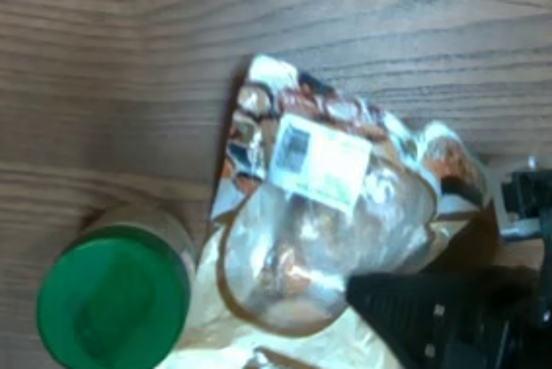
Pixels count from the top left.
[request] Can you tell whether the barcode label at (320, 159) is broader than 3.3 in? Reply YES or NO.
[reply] NO.
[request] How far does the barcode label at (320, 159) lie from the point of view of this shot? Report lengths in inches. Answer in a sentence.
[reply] It's 14.0 in away.
